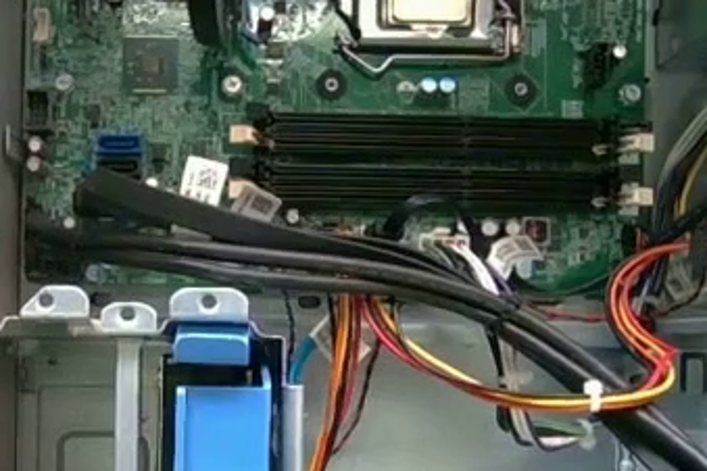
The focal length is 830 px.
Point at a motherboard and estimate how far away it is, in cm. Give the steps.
Pixel: (288, 30)
Opposite edges: (26, 35), (644, 67)
Size in pixels = √((644 − 26)² + (67 − 35)²) = 619 px
Physical size ≈ 24.5 cm
Distance from the camera = focal length × physical size ÷ size in pixels = 830 × 24.5 ÷ 619 = 32.9 cm
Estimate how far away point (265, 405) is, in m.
0.18
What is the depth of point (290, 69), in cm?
32.4
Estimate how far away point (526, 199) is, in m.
0.32
